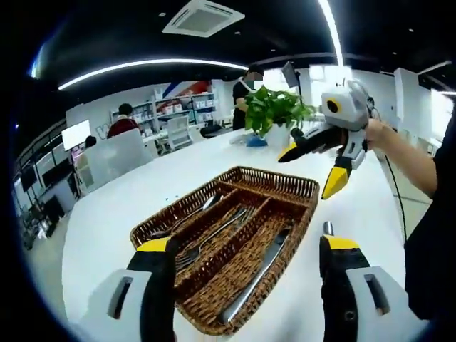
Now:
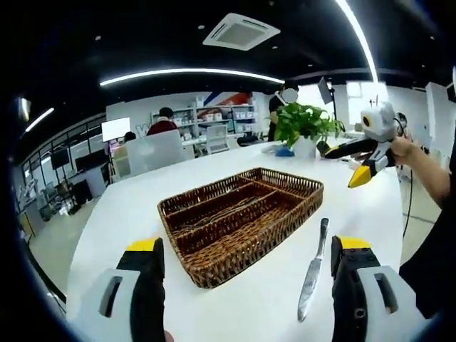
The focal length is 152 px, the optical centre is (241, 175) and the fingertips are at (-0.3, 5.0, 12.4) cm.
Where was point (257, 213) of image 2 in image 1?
[253, 229]
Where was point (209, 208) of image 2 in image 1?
[192, 230]
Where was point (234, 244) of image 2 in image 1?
[238, 274]
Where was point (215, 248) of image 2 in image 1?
[217, 284]
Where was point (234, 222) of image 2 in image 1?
[231, 247]
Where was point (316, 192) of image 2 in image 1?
[313, 194]
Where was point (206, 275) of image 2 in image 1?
[219, 324]
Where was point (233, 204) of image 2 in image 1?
[218, 218]
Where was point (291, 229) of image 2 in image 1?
[298, 242]
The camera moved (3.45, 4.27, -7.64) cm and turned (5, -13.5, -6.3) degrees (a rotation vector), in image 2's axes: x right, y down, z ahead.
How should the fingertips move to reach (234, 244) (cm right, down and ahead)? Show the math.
In image 1: (238, 274)
Lens distortion: too large to triangulate
Depth by eye ≈ 25.3 cm
Right of the camera ≈ -1.3 cm
Down from the camera ≈ 12.3 cm
Offset = (right, down, depth) - fingertips = (-1.3, 12.3, 25.3) - (-0.3, 5.0, 12.4) = (-1.0, 7.3, 12.9) cm
Would the fingertips close on that exact spot? no
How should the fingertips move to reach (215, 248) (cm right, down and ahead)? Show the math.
In image 1: (217, 284)
Lens distortion: too large to triangulate
Depth by eye ≈ 24.5 cm
Right of the camera ≈ -4.6 cm
Down from the camera ≈ 12.9 cm
Offset = (right, down, depth) - fingertips = (-4.6, 12.9, 24.5) - (-0.3, 5.0, 12.4) = (-4.3, 7.9, 12.1) cm
Would the fingertips close on that exact spot? no
